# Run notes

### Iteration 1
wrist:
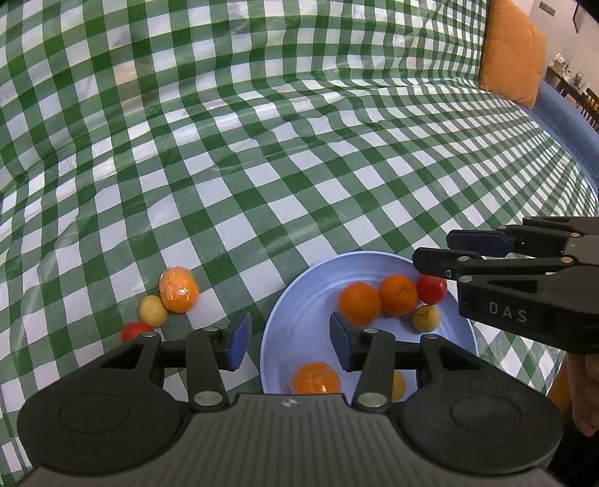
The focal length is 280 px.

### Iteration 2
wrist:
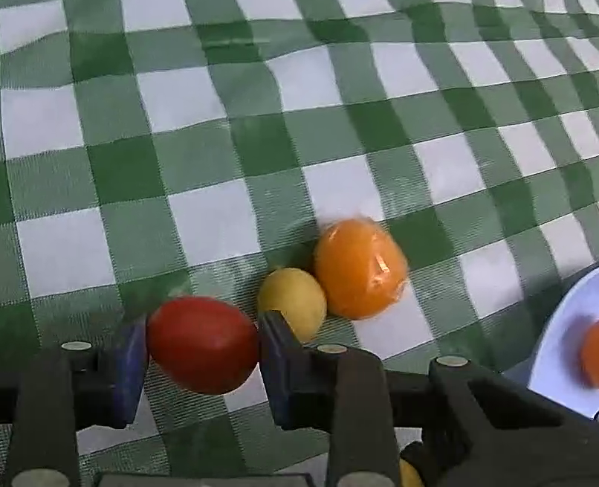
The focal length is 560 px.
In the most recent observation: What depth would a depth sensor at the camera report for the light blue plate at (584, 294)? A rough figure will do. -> About 10 inches
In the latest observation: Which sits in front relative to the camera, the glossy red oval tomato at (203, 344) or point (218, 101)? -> The glossy red oval tomato at (203, 344)
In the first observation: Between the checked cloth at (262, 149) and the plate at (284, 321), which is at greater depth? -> The checked cloth
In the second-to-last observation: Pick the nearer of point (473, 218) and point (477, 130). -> Point (473, 218)
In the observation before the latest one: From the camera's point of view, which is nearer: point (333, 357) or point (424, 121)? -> Point (333, 357)
